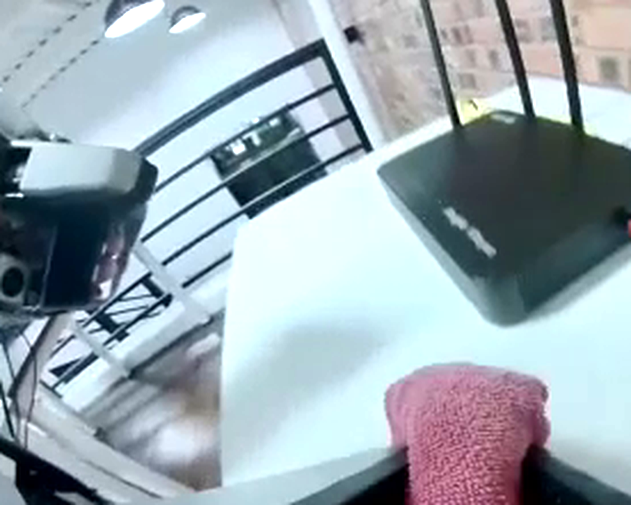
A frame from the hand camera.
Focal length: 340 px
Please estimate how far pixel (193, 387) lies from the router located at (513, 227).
about 76.1 inches
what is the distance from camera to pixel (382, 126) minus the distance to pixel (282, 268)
about 53.5 inches
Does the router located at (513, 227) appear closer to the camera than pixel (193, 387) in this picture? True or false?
true
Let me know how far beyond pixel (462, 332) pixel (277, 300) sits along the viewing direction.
about 6.5 inches
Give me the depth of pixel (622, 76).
about 12.9 inches
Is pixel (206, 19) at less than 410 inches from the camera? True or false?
true
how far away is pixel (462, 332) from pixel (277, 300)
about 8.4 inches
